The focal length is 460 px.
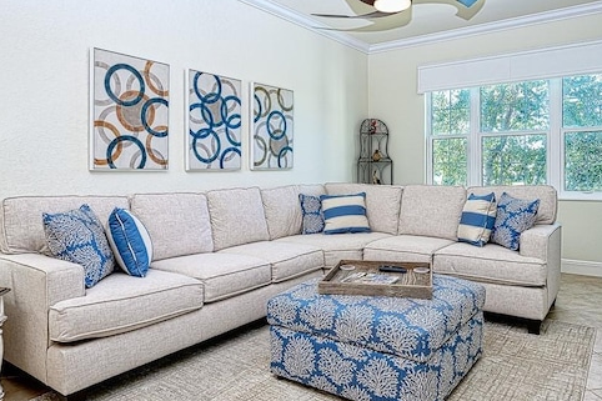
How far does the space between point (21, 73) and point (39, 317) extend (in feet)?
4.72

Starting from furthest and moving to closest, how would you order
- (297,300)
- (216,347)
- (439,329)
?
(216,347) > (297,300) > (439,329)

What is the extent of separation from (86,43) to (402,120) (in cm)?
378

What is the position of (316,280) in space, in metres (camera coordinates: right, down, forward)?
(0.09, 0.45, 2.64)

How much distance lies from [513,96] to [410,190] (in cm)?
183

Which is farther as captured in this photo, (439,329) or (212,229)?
(212,229)

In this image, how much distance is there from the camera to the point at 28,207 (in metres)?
2.65

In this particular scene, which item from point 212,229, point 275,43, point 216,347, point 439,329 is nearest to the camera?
point 439,329

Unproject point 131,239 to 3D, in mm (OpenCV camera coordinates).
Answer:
(-932, 211, 2660)

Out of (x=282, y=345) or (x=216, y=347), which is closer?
(x=282, y=345)

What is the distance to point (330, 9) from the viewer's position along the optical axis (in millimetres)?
4436

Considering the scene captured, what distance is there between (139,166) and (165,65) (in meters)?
0.78

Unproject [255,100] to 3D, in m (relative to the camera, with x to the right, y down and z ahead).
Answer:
(-0.41, -0.92, 4.23)

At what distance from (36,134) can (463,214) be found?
3005 mm

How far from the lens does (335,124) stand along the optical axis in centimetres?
536

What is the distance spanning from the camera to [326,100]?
519 cm

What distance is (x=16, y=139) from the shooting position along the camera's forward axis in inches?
109

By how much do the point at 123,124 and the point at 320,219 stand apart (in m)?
1.87

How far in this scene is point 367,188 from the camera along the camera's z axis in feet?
15.0

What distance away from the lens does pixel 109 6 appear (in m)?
3.15

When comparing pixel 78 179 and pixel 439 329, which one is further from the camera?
pixel 78 179

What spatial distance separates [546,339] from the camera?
114 inches

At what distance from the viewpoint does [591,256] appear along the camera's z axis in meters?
4.50
